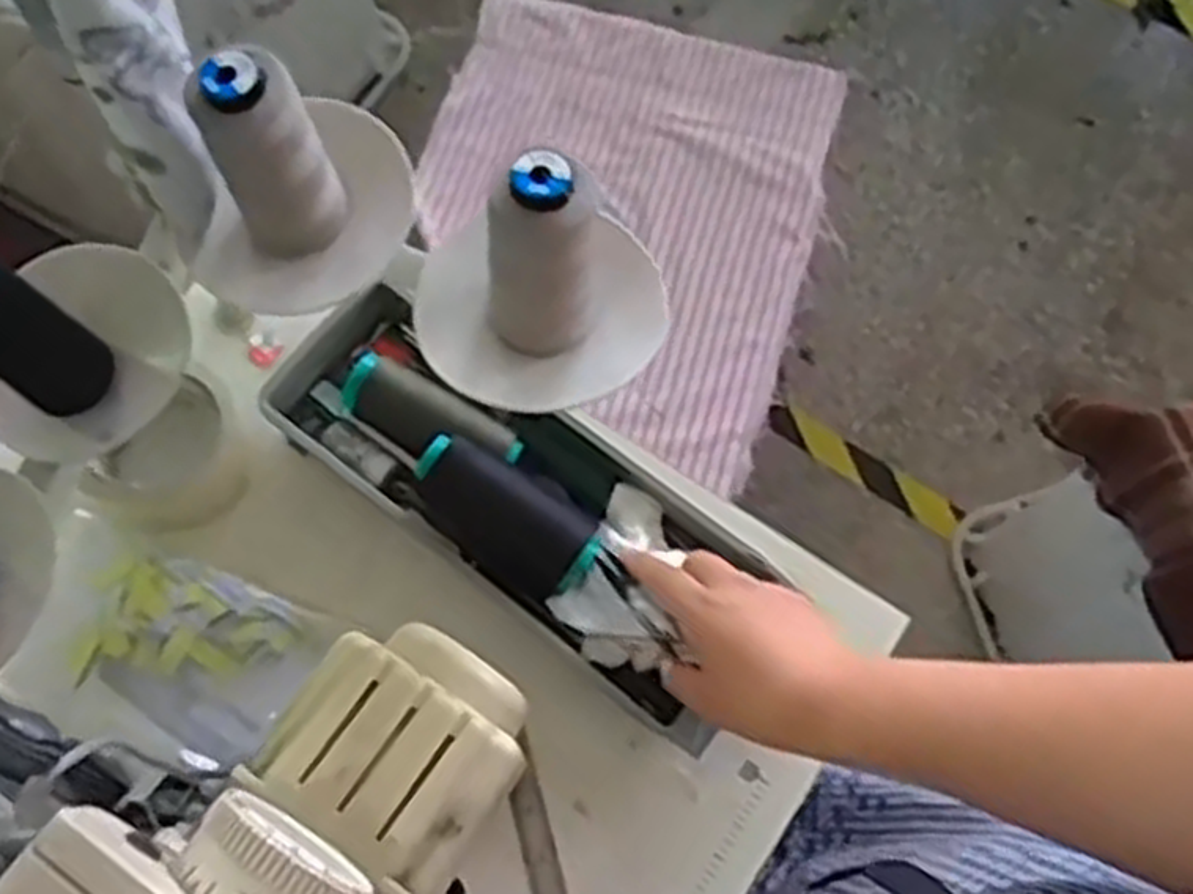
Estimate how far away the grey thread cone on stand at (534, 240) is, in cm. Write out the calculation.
Edge pixels: (541, 148), (541, 356)
Real span ≈ 9.4 cm
Span in pixels = 356 − 148 = 208 px
Focal length ≈ 1190 px
Distance = focal length × real span ÷ span in pixels = 1190 × 9.4 ÷ 208 = 53.8 cm
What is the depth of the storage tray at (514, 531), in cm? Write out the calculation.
Edge pixels: (269, 378), (715, 732)
Real span ≈ 34.5 cm
Span in pixels = √((715 − 269)² + (732 − 378)²) = 569 px
Distance = focal length × real span ÷ span in pixels = 1190 × 34.5 ÷ 569 = 72.2 cm
